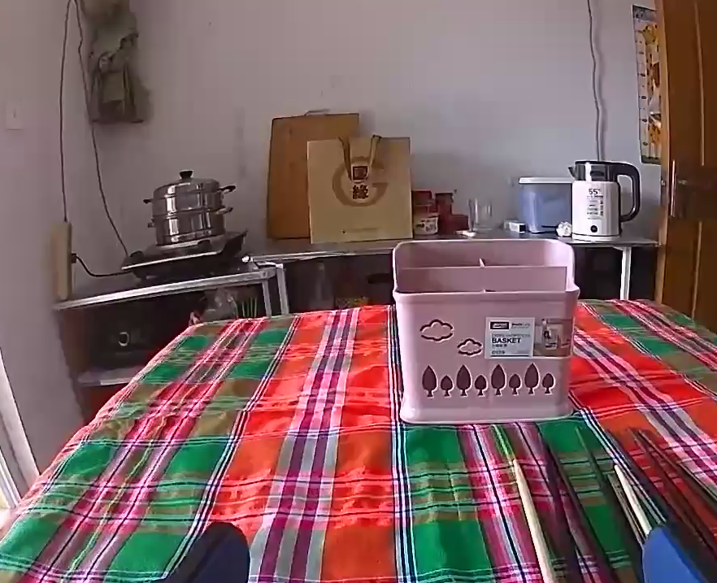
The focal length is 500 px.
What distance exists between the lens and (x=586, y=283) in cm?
168.3

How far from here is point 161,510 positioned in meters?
0.304

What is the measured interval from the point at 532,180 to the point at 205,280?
1039 millimetres

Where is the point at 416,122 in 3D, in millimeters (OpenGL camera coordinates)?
(186, 609, -1715)

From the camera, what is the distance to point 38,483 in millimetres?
340

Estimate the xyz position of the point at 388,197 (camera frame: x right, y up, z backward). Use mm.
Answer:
(83, 287, -1506)

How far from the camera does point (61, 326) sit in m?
1.384

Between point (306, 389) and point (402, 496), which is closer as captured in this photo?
point (402, 496)

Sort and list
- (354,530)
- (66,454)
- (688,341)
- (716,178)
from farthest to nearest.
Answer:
(716,178) > (688,341) > (66,454) > (354,530)

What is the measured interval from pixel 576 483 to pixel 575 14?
1.895 metres

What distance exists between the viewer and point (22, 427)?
1155 millimetres

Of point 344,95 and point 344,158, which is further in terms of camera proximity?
point 344,95

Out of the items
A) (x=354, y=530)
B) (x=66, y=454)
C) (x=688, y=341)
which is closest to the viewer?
(x=354, y=530)

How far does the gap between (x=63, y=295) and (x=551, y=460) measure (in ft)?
4.926

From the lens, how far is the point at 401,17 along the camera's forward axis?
163.7cm

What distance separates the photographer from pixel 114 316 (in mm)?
1506

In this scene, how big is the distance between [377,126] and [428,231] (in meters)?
0.446

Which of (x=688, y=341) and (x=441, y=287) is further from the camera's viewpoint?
(x=688, y=341)

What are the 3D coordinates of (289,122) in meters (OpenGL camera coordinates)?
(-0.257, 0.602, -1.701)

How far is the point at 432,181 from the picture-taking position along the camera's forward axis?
1749 mm

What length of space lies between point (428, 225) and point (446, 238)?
8.7 centimetres

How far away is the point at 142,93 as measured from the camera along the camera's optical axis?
168.9 cm

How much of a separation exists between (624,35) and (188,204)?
1.697 meters
